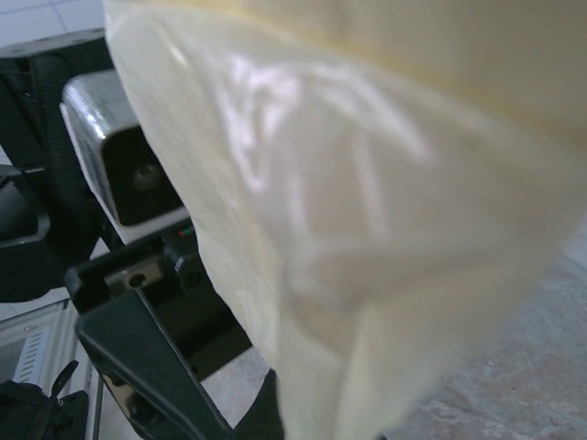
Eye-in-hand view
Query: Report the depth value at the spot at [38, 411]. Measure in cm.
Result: It's about 36.5 centimetres away.
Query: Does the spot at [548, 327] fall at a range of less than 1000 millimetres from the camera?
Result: Yes
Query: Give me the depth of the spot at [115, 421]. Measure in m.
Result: Roughly 0.463 metres.
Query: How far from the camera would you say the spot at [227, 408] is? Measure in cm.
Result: Its depth is about 45.3 centimetres.
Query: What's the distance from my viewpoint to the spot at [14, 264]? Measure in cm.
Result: Estimated at 18.7 centimetres.
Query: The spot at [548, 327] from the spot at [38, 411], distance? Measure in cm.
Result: It comes to 61.6 centimetres.
